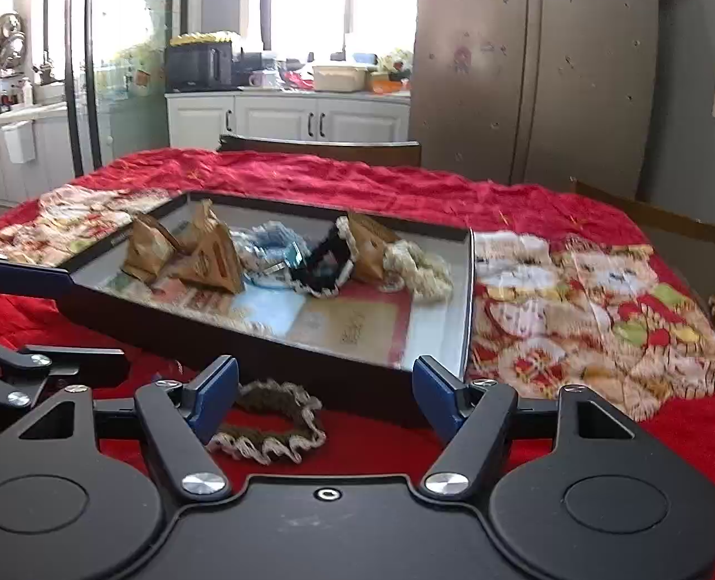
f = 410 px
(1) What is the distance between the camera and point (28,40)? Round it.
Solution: 235 cm
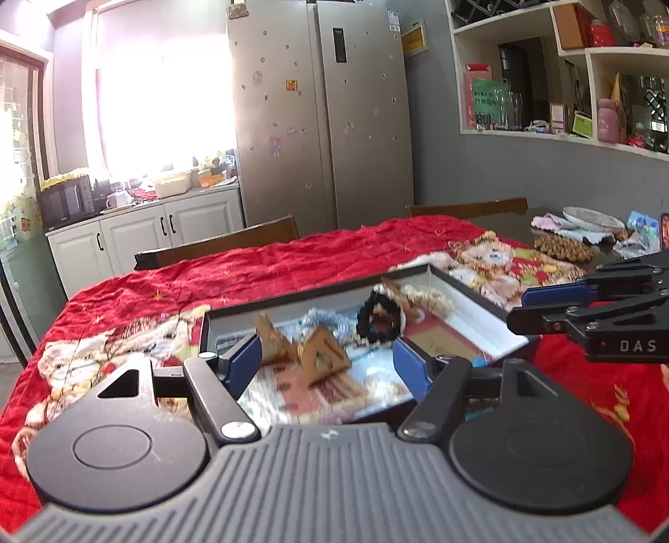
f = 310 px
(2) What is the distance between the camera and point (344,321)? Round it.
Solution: 36 cm
